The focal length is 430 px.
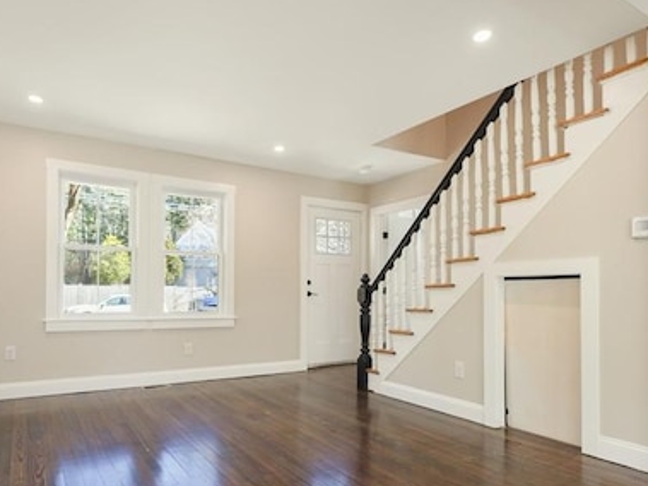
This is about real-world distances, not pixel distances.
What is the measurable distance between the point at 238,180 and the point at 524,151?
2888mm

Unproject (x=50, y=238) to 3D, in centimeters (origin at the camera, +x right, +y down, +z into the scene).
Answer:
(-256, -3, 371)

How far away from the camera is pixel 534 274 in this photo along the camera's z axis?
3.08 meters

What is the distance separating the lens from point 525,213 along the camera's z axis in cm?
317

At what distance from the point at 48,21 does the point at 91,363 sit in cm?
288

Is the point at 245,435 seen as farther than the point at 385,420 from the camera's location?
No

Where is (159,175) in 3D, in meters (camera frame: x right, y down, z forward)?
(-1.74, -0.69, 4.37)

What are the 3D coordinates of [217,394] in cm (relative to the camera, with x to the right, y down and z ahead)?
(-101, 143, 380)

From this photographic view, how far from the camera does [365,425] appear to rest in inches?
121

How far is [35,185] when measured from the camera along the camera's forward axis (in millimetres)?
3700

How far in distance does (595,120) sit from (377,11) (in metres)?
1.50

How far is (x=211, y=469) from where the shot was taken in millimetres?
2152

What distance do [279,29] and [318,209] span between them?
10.4ft

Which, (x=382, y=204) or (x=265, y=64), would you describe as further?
(x=382, y=204)

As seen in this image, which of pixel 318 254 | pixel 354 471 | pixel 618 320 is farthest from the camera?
pixel 318 254

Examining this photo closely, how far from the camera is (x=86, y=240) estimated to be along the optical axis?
3.97 m

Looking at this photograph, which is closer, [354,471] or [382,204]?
[354,471]

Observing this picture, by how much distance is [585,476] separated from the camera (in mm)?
2340

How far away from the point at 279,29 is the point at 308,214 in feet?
10.0

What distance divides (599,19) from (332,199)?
3432 millimetres

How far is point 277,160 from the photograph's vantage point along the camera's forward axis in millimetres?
4921

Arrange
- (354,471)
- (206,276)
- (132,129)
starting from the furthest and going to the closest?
(206,276) → (132,129) → (354,471)

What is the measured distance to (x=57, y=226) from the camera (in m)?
3.76
